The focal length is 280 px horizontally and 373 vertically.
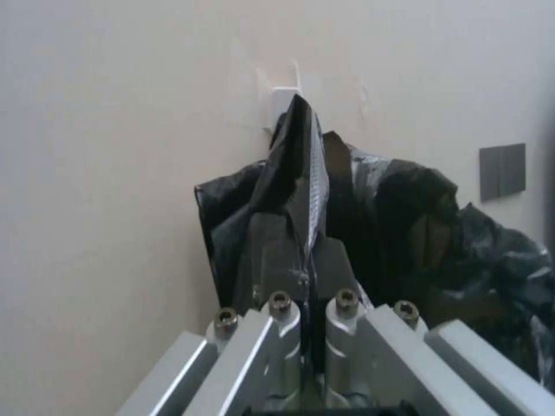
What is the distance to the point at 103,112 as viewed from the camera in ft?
0.946

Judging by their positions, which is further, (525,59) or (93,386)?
(525,59)

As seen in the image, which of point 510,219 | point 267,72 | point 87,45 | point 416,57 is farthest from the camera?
point 510,219

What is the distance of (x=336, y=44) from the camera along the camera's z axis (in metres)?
0.411

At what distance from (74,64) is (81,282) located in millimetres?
166

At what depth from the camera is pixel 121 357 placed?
312 mm

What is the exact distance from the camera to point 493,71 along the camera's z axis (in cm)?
57.9

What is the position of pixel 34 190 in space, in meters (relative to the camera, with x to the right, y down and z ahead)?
(-0.237, -0.016, 0.272)

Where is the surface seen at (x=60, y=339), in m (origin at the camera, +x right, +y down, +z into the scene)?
(-0.222, 0.098, 0.285)

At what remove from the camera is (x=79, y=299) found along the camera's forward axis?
0.291m

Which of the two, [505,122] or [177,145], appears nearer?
[177,145]

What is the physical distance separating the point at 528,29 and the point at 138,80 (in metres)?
0.794

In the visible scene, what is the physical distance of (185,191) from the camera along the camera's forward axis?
13.04 inches

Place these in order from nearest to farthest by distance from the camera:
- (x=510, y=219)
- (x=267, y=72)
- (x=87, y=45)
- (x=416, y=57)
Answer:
(x=87, y=45) < (x=267, y=72) < (x=416, y=57) < (x=510, y=219)

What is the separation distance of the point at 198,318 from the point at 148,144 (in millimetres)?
166

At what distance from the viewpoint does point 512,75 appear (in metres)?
0.605

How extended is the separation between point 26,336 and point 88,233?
9.2 centimetres

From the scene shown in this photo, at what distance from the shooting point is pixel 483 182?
0.589 meters

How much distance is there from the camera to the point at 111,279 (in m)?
0.302

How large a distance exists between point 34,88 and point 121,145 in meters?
0.082

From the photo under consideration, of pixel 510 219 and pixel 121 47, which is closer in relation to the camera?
pixel 121 47

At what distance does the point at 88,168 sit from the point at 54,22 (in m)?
0.110

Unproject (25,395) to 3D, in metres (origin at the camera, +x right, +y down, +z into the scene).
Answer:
(-0.249, 0.137, 0.276)
